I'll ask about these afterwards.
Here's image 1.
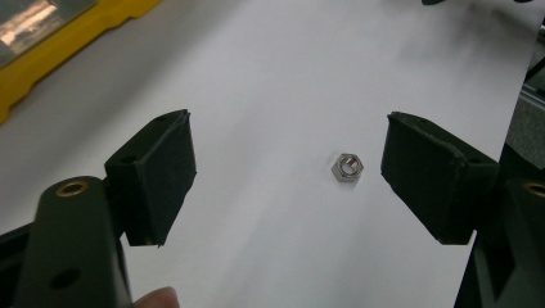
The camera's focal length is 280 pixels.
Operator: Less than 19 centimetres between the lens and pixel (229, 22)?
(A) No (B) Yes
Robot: A
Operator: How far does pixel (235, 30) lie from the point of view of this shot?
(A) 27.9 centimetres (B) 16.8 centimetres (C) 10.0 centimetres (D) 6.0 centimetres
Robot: A
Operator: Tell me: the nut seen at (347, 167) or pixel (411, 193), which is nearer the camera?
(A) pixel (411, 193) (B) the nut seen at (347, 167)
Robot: A
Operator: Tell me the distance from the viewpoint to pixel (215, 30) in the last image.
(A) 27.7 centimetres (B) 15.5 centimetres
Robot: A
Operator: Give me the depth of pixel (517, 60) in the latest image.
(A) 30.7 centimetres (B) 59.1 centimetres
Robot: A
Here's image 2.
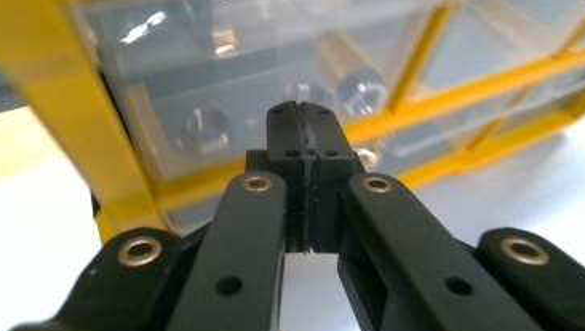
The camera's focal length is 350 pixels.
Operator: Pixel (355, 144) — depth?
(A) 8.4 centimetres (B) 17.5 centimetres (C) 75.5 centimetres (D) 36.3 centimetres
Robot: B
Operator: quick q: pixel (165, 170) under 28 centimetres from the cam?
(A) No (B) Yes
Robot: B
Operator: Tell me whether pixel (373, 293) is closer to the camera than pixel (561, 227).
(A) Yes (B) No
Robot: A
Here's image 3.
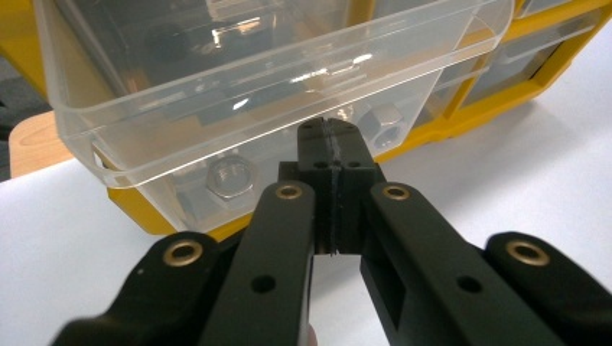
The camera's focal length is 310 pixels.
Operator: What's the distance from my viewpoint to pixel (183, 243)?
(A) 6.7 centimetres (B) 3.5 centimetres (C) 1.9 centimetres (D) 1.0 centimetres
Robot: A
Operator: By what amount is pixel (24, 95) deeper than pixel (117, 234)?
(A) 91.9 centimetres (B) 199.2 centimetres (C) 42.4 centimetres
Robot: A
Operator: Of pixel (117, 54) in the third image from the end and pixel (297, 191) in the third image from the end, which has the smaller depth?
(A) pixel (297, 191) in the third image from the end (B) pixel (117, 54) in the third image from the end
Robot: A
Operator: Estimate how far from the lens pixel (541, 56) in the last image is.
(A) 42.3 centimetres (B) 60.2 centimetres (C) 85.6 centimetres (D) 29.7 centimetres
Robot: D
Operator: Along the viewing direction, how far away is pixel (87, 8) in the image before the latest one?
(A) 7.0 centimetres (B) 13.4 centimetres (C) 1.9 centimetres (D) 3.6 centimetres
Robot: A
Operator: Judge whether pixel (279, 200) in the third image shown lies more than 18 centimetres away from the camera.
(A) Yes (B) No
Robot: B
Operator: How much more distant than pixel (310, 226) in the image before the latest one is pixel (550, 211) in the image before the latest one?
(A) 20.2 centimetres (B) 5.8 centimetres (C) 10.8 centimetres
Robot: A
